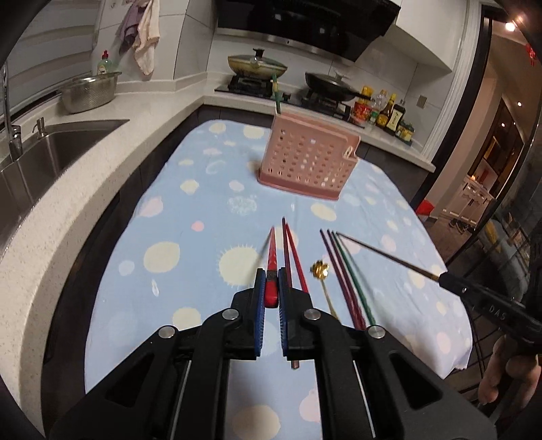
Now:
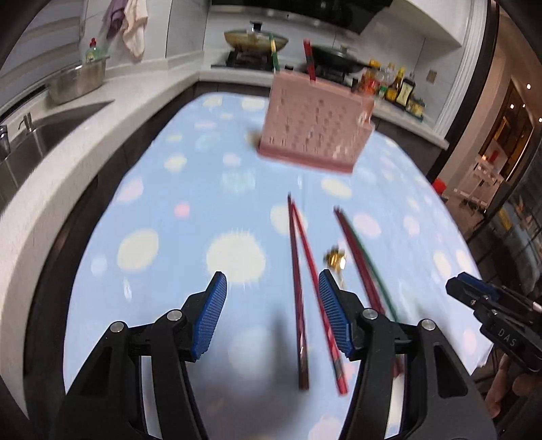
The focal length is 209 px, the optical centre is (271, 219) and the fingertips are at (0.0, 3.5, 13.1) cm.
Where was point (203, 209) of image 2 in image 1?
[214, 226]
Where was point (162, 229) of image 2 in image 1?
[181, 240]
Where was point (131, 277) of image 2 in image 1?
[157, 278]
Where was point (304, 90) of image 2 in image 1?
[299, 128]
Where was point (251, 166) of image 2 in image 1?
[253, 191]
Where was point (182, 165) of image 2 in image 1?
[194, 187]
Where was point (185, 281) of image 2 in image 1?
[203, 283]
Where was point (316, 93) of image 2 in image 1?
[309, 131]
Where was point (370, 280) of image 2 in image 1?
[349, 287]
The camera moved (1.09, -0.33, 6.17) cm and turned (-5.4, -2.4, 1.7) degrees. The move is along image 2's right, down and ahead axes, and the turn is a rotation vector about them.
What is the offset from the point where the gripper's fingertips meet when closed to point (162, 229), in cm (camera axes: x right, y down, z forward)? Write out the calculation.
Same point in image 1: (181, 240)
Lens distortion: too large to triangulate
Estimated depth ~ 20.6 cm
Right of the camera ~ -11.9 cm
Down from the camera ~ 1.1 cm
From the fingertips = (right, down, depth) - fingertips = (-11.9, 1.1, 20.6) - (0.0, 3.5, 13.1) = (-11.9, -2.4, 7.5) cm
Between the fingers? no
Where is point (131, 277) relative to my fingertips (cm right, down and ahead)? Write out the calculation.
Same point in image 1: (157, 278)
Lens distortion: too large to triangulate
Estimated depth ~ 16.4 cm
Right of the camera ~ -13.6 cm
Down from the camera ~ 5.6 cm
From the fingertips = (right, down, depth) - fingertips = (-13.6, 5.6, 16.4) - (0.0, 3.5, 13.1) = (-13.6, 2.1, 3.3) cm
Between the fingers? no
